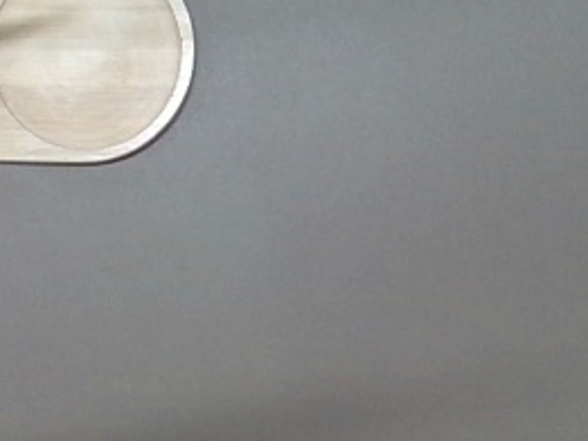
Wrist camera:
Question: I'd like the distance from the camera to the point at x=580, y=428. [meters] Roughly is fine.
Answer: approximately 0.57m

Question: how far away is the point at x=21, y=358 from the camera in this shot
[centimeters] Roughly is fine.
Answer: approximately 55cm

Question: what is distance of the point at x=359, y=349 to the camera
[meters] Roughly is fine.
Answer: approximately 0.56m

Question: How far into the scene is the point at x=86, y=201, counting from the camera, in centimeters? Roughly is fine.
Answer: approximately 55cm

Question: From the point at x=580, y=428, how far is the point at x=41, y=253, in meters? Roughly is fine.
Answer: approximately 0.36m

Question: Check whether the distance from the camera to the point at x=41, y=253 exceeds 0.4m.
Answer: yes

